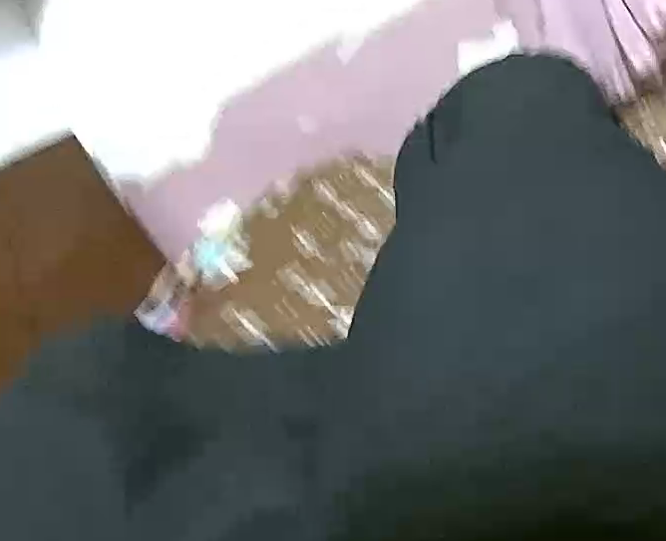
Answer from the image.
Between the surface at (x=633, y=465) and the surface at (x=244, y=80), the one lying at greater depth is the surface at (x=244, y=80).
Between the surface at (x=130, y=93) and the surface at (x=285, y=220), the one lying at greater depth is the surface at (x=130, y=93).
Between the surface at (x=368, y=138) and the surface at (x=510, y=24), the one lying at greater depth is the surface at (x=368, y=138).
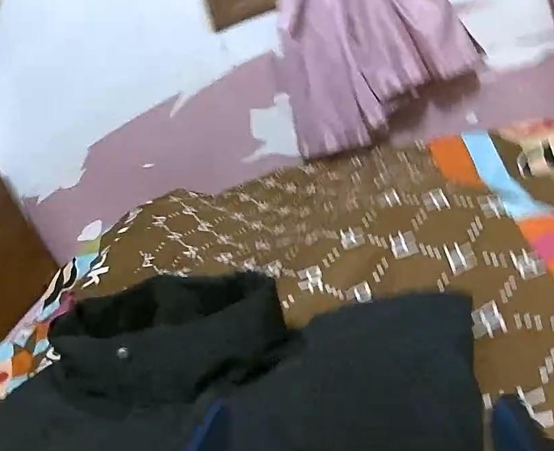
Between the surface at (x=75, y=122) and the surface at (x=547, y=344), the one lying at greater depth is the surface at (x=75, y=122).
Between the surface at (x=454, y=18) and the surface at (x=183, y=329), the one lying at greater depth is the surface at (x=454, y=18).
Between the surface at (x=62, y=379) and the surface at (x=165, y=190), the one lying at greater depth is the surface at (x=165, y=190).
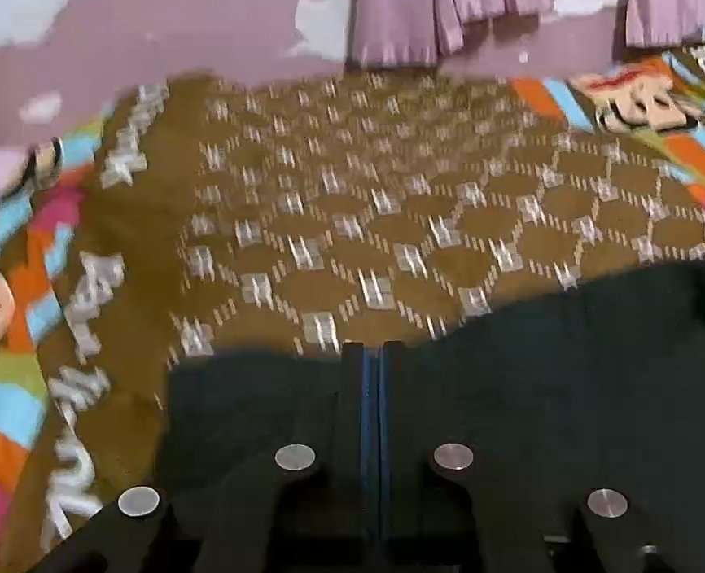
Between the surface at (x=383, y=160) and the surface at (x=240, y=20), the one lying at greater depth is the surface at (x=240, y=20).
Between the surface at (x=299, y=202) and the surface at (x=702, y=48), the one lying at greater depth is the surface at (x=702, y=48).
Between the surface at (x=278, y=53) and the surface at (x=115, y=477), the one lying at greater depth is the surface at (x=278, y=53).
